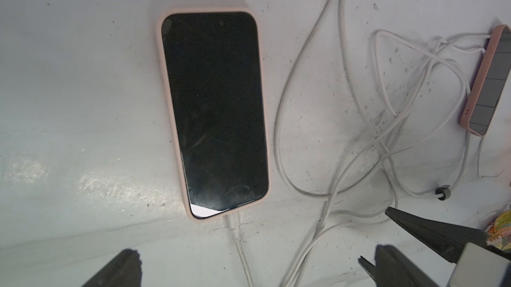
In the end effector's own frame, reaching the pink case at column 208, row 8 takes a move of 2.8 centimeters left, 7.5 centimeters up and 12.3 centimeters forward.
